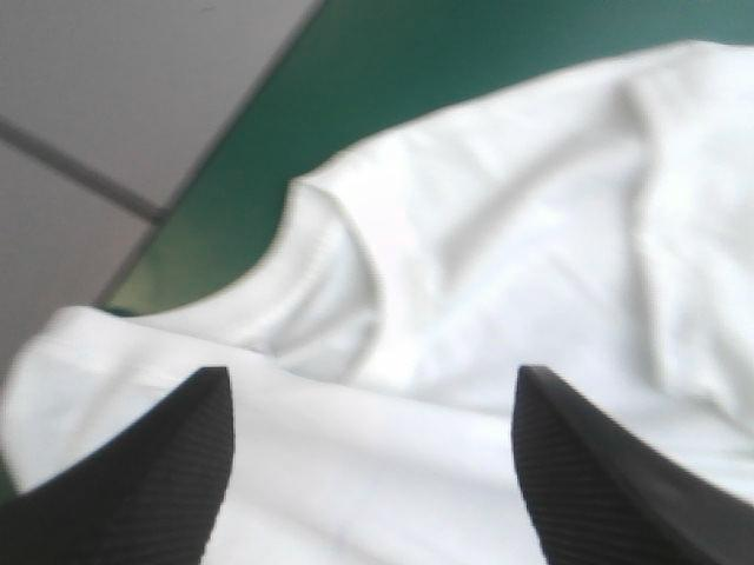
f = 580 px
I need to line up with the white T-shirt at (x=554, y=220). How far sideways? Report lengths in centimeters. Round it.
9cm to the right

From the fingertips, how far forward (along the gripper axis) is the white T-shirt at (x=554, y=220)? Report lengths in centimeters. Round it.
roughly 18cm

